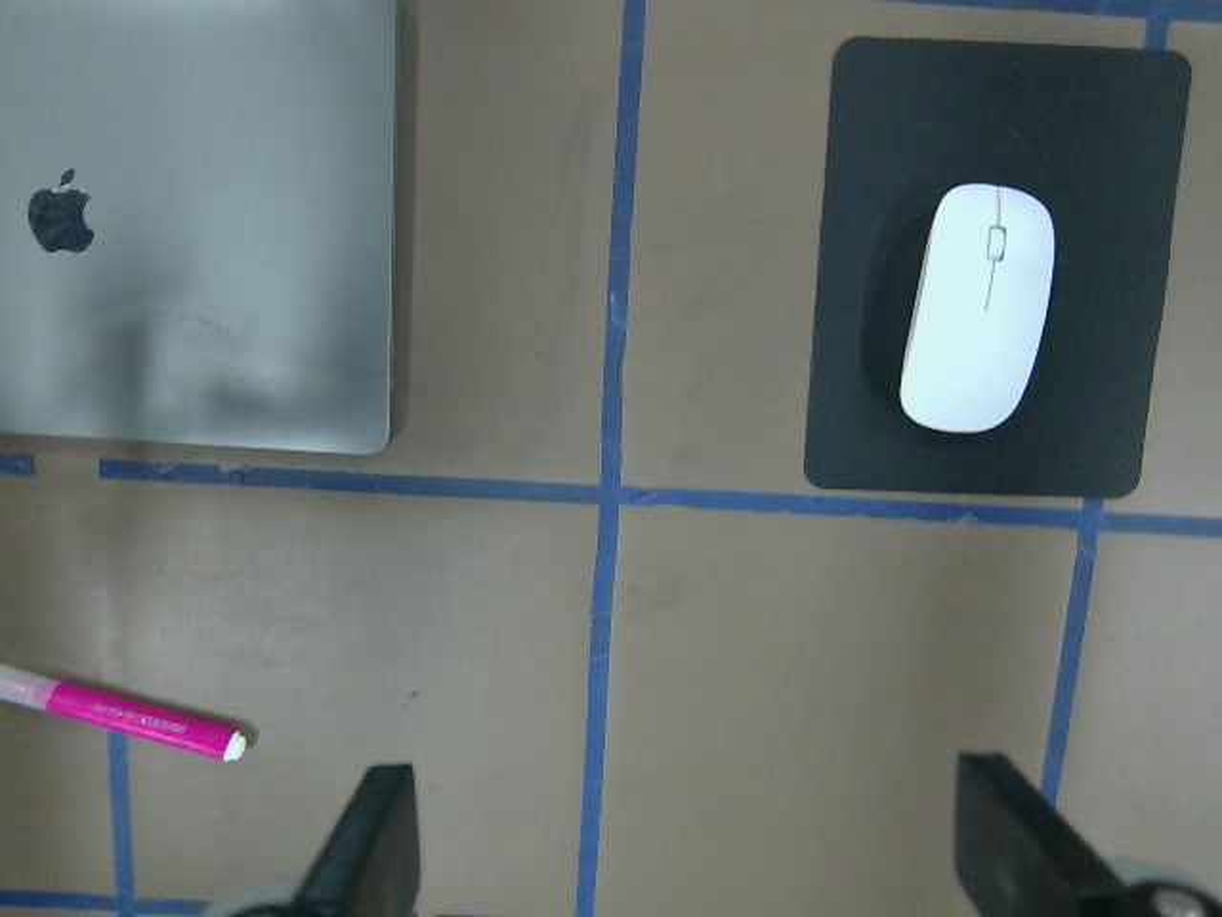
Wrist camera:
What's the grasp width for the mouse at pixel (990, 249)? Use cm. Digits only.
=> 5.8
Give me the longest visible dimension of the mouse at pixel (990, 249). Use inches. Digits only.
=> 4.4
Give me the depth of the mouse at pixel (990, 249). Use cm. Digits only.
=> 39.4
